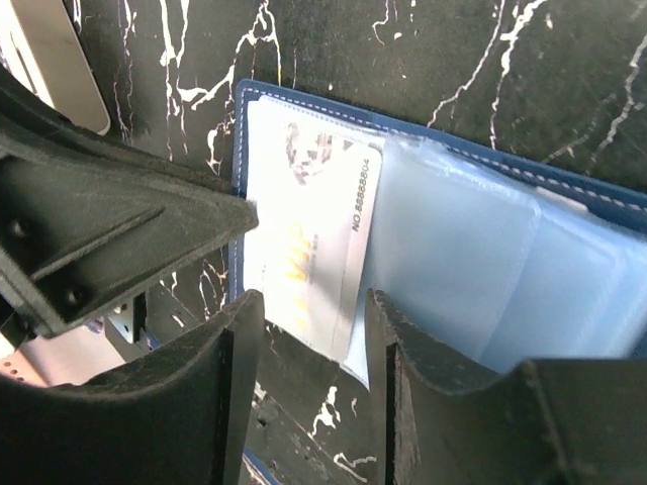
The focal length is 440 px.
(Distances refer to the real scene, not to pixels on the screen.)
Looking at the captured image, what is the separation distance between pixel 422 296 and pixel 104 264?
11.6 cm

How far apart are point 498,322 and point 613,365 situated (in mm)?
89

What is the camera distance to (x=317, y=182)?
0.498 feet

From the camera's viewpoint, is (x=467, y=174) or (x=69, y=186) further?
(x=69, y=186)

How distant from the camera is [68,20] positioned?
0.811ft

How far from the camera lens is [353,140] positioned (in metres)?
0.138

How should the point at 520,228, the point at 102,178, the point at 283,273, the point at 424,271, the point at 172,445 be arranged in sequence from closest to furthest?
1. the point at 172,445
2. the point at 520,228
3. the point at 424,271
4. the point at 102,178
5. the point at 283,273

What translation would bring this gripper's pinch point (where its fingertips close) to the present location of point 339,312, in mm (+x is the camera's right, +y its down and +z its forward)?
(10, 8, 18)

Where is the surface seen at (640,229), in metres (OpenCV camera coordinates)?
(0.074, -0.003, 0.099)

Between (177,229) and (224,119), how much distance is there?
5.4cm

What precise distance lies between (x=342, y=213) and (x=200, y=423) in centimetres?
8.6

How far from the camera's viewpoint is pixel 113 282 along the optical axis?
6.59 inches

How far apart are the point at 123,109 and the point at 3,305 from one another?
130mm

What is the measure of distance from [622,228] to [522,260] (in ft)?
0.075

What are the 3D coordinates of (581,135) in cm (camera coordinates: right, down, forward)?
(6.2, -2.6, 10.4)

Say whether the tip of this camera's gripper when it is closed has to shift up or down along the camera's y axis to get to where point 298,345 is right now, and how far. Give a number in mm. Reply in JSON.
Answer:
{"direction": "down", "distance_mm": 29}

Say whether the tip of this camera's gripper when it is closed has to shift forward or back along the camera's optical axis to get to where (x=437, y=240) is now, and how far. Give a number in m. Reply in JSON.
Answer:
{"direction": "back", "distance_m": 0.023}

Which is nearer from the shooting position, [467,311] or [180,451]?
[180,451]

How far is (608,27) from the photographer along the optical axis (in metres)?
0.094

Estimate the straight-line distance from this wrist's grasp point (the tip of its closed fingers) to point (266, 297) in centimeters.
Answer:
4.9

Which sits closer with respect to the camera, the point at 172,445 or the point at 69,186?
the point at 172,445

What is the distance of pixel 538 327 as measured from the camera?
0.359ft

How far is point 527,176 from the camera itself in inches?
4.39

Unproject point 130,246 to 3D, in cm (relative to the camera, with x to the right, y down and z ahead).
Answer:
(-7.2, 0.1, 16.5)

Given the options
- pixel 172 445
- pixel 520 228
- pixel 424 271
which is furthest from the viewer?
pixel 424 271

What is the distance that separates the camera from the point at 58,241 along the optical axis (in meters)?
0.157

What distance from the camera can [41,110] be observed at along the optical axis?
0.554 feet
